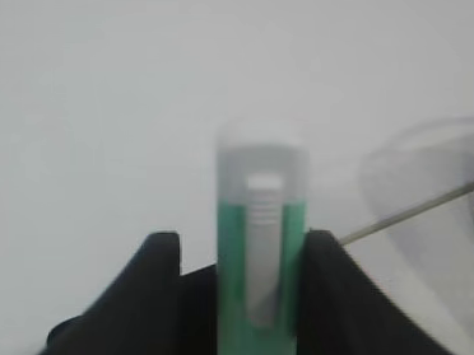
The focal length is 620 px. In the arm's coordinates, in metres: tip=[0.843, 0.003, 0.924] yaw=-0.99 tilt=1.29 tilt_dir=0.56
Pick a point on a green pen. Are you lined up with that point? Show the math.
Green pen: pixel (246, 322)
Spot straight below the gripper: (240, 275)
Error right in the picture ≈ 0.001 m
Error up in the picture ≈ -0.007 m
Picture right, in the arm's axes = (cos(yaw), sin(yaw)) = (cos(-0.99), sin(-0.99)) = (0.549, -0.836)
Picture up, in the arm's axes = (-sin(yaw), cos(yaw)) = (0.836, 0.549)
Move = error right · picture right + error up · picture up = 0.001 · (0.549, -0.836) + (-0.007) · (0.836, 0.549) = (-0.005, -0.005) m
New position = tip + move = (0.843, 0.003) + (-0.005, -0.005) = (0.838, -0.002) m
Length of the move = √((-0.005)² + (-0.005)²) = 0.007 m
Lined up (within 0.02 m)? 0.007 < 0.02, so yes
